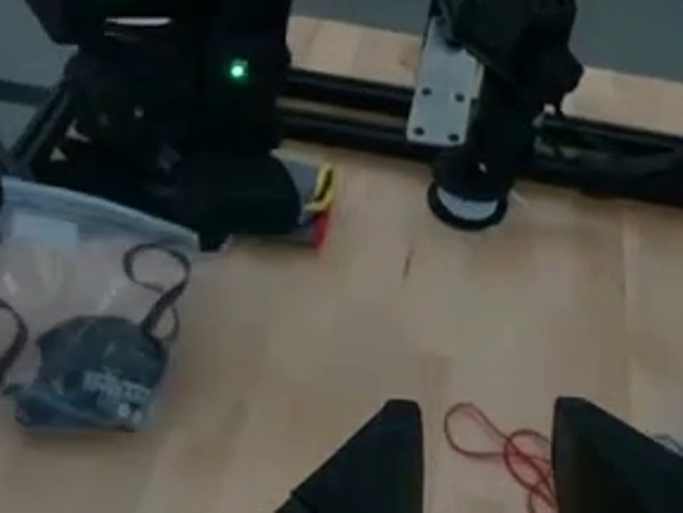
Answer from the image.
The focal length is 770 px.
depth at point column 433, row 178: 647 millimeters.
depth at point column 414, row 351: 535 millimeters.
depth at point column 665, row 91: 736 millimeters.
